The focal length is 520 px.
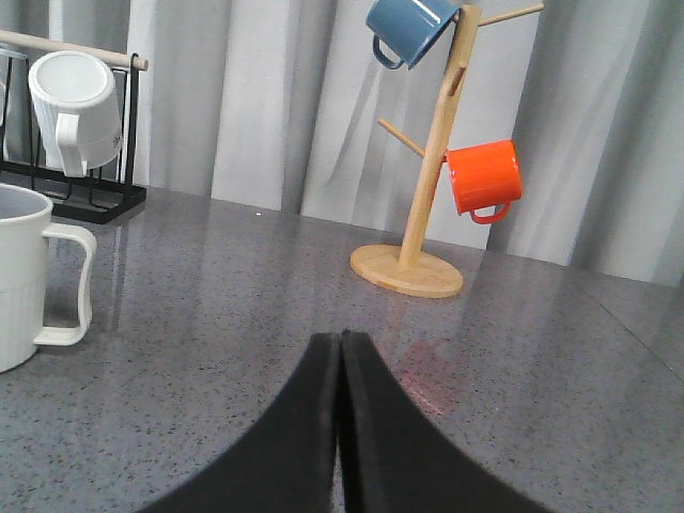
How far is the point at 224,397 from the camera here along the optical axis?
0.331 metres

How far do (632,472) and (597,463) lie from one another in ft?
0.071

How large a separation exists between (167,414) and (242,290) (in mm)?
190

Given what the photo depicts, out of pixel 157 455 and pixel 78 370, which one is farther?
pixel 78 370

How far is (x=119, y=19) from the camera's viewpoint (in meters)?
0.728

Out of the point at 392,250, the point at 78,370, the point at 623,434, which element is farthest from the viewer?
the point at 392,250

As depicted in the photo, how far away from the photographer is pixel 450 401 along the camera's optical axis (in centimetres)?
37.7

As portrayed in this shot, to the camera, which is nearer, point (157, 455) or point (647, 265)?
point (157, 455)

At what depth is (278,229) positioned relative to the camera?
2.236 ft

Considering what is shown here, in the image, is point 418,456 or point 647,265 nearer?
point 418,456

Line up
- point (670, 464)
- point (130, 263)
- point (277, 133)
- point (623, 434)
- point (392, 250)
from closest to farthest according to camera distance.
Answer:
point (670, 464) < point (623, 434) < point (130, 263) < point (392, 250) < point (277, 133)

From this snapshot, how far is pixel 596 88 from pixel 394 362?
521mm

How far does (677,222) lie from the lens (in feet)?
2.530

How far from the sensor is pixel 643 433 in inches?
15.32

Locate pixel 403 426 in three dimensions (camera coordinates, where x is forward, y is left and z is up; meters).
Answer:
(0.074, -0.009, -0.026)

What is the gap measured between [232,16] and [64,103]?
11.31 inches

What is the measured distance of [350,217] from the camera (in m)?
0.785

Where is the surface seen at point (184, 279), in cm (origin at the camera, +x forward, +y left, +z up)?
(48.5, 14.2, -3.3)

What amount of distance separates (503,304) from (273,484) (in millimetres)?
561

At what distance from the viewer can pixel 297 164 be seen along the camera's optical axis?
2.589 feet

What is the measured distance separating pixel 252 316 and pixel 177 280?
89mm

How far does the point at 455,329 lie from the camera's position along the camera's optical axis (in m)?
0.495

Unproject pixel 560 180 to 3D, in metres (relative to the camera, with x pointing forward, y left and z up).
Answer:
(0.753, -0.316, 0.091)
